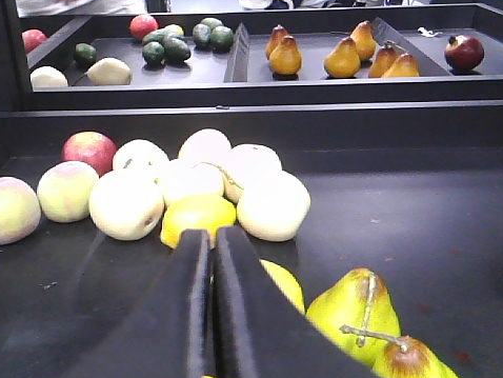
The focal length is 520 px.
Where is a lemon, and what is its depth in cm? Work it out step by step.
Pixel: (202, 211)
Opposite edges: (162, 221), (235, 219)
Apparent size = sqrt((235 - 162)^2 + (221 - 219)^2) = 73 px
Actual size ≈ 8.3 cm
Distance from the camera = focal length * actual size / apparent size = 520 * 8.3 / 73 = 59.1 cm
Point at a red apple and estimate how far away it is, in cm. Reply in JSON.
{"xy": [464, 52], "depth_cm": 113.2}
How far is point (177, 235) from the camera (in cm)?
56.3
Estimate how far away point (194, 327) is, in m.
0.077
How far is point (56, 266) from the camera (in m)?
0.583
